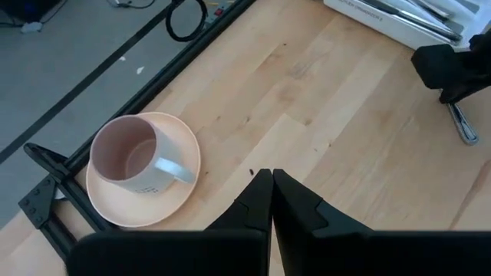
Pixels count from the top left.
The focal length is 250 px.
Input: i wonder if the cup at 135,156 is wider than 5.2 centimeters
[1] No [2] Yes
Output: 2
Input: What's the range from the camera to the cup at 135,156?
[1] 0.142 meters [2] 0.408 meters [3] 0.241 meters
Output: 2
